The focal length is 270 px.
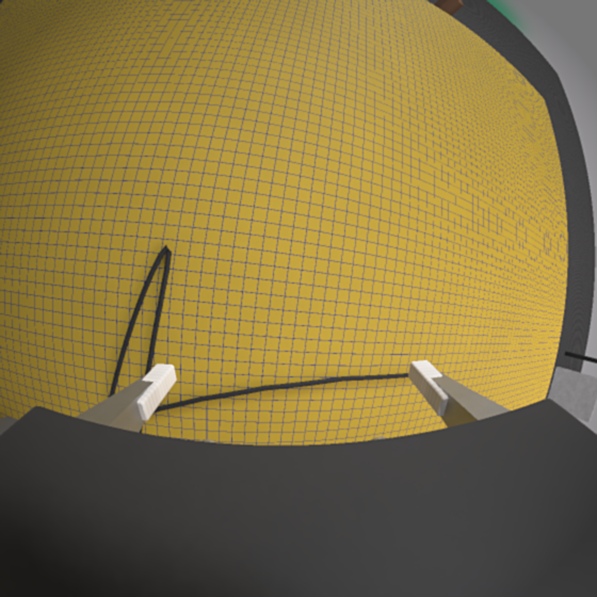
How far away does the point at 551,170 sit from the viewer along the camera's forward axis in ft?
0.835

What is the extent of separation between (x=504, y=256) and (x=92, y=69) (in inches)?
15.87

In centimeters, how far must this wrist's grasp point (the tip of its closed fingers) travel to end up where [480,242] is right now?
21.2

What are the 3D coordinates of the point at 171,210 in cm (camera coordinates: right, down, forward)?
(-7.4, -5.1, 14.1)

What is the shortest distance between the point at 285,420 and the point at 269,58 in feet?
0.857

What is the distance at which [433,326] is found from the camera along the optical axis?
0.197m

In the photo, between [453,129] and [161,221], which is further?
[453,129]

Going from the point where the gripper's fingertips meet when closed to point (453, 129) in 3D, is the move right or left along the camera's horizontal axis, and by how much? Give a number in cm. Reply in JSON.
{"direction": "right", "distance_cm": 14.8}

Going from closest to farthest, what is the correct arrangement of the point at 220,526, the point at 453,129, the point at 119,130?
1. the point at 220,526
2. the point at 119,130
3. the point at 453,129

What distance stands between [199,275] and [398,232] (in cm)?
13.6

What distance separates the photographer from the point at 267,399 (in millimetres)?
166

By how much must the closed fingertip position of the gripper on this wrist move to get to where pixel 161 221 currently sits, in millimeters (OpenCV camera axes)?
(-77, -78, 29)

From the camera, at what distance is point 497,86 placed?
21.3 centimetres

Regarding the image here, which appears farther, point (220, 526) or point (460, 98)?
point (460, 98)

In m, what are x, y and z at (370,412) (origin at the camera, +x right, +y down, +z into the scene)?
(0.054, 0.086, 0.189)

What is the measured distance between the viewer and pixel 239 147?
14.8 cm

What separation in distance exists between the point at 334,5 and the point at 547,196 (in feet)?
1.177

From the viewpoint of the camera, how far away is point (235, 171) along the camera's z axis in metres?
0.149

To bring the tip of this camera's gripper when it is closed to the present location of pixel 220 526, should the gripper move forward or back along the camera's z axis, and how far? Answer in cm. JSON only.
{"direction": "back", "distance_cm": 8.5}

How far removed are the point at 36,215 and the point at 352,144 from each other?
22.3 cm

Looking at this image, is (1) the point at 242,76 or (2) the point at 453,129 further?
(2) the point at 453,129

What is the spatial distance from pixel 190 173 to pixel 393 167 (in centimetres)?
14.1

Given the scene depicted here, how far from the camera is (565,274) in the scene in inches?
10.86

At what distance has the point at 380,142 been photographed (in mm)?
172

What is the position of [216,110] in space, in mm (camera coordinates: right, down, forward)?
(-53, -121, 141)

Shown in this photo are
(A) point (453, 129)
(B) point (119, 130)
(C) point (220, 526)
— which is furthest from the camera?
(A) point (453, 129)

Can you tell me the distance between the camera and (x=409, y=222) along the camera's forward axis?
7.21 inches
